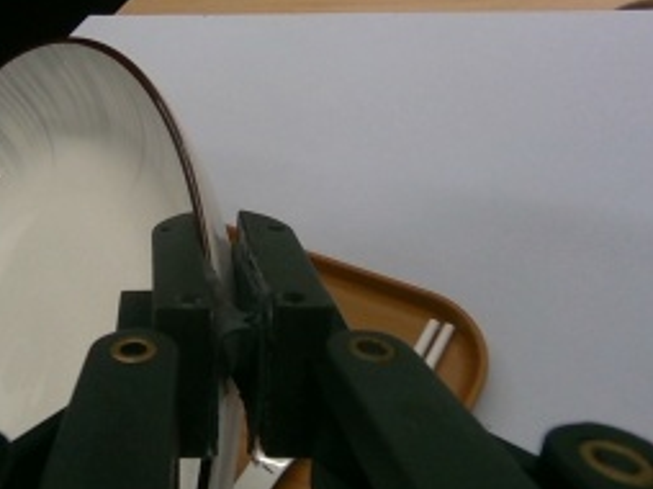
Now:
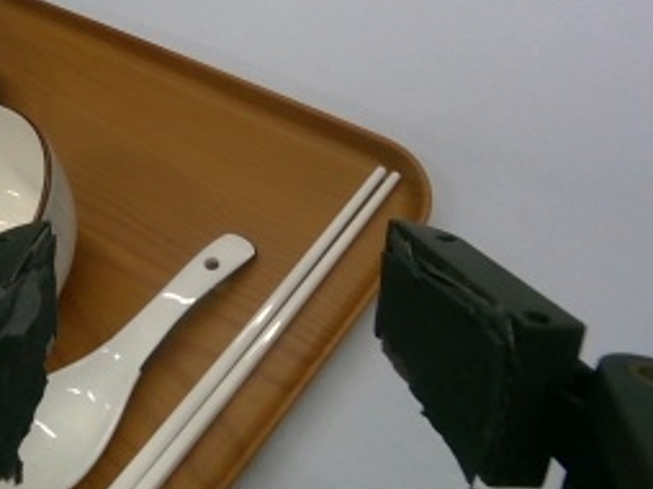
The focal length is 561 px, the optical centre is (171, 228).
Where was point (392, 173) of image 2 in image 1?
[445, 325]
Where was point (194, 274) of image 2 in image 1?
hidden
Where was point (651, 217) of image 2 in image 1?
out of view
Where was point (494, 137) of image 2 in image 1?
[538, 278]
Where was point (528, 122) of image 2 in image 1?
[567, 259]
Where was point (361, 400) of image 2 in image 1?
out of view
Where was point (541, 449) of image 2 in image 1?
on the gripper
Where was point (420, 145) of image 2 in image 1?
[468, 291]
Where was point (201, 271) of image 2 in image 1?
hidden
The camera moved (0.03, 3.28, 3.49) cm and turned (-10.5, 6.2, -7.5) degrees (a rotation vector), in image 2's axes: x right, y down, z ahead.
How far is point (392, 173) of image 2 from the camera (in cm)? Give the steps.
Same point in image 1: (445, 325)
Lens distortion: small
With the camera's turn undone = (445, 325) rotated by (10.5, -6.2, 7.5) degrees = (362, 248)
Parallax in y = 248 - 173 = 75 px
Pixels from centre = 248 - 228 = 20 px
Depth = (focal length * move down - pixels from centre * move ahead) / parallax = (561 * 3.28 - 20 * 3.49) / 75 = (1840.08 - 69.8) / 75 = 1770.28 / 75 = 23.6 cm
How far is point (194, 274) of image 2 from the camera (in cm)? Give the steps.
Same point in image 1: hidden, so can't triangulate
Estimated depth ≈ 22.1 cm
